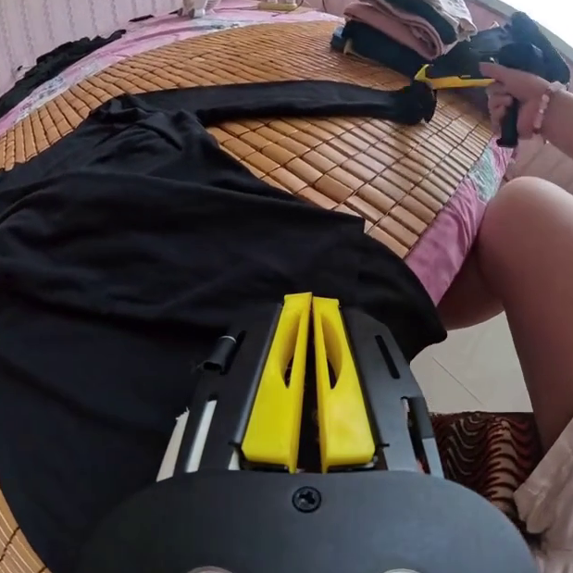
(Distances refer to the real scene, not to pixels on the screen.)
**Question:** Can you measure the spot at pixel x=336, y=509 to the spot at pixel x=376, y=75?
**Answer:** roughly 0.646 m

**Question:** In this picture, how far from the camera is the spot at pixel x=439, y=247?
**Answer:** roughly 0.240 m

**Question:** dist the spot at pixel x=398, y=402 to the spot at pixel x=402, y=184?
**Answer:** roughly 0.260 m

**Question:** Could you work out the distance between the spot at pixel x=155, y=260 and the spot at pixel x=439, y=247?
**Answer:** roughly 0.265 m

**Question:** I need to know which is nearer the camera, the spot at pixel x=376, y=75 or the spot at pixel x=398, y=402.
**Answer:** the spot at pixel x=398, y=402

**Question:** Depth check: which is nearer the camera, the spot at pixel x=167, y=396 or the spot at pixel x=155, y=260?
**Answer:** the spot at pixel x=167, y=396

